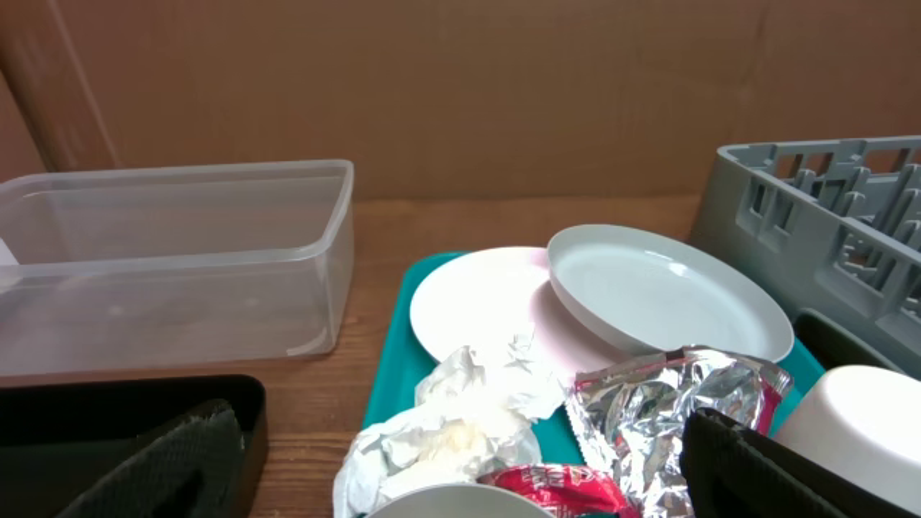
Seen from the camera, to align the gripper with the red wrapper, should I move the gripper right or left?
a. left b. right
b.
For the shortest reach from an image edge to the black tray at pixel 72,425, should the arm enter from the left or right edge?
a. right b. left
b.
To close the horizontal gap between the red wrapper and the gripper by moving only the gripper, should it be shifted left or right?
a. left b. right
b.
